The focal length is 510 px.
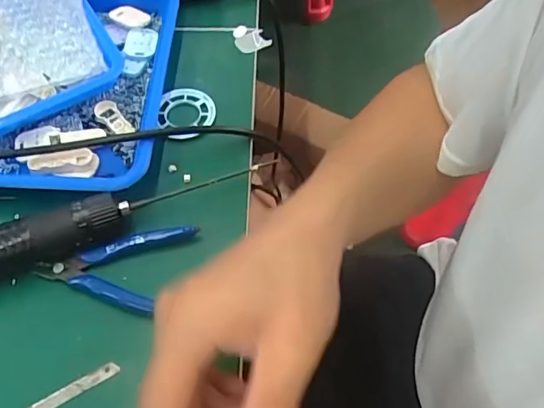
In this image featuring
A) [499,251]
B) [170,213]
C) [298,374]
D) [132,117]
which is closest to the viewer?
[298,374]

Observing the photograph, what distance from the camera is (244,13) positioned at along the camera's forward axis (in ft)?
1.775

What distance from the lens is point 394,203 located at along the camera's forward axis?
1.229 ft

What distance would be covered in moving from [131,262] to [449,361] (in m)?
0.242

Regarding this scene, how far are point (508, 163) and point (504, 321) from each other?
0.302 feet

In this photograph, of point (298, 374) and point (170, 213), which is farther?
point (170, 213)

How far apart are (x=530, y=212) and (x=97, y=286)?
27.9cm

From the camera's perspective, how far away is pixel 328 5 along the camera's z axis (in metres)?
1.567

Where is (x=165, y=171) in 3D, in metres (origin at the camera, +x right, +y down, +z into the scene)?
(-0.091, -0.028, 0.425)

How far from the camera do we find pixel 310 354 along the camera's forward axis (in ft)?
0.773

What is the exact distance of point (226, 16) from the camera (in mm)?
524

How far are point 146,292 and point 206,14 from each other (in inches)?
11.85

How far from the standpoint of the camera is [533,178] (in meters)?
0.268

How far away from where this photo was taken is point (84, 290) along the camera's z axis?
0.359 meters

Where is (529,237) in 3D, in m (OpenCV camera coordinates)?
(0.134, 0.018, 0.275)

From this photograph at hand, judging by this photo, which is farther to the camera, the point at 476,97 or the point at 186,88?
the point at 186,88

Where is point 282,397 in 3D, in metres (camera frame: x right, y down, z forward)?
(0.004, 0.085, 0.223)

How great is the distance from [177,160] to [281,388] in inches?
9.78

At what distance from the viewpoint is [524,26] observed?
29.2 cm

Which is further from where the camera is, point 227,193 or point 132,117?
point 132,117

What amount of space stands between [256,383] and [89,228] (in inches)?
7.67

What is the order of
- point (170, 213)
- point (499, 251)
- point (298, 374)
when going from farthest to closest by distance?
1. point (170, 213)
2. point (499, 251)
3. point (298, 374)

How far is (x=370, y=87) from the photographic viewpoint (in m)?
1.714
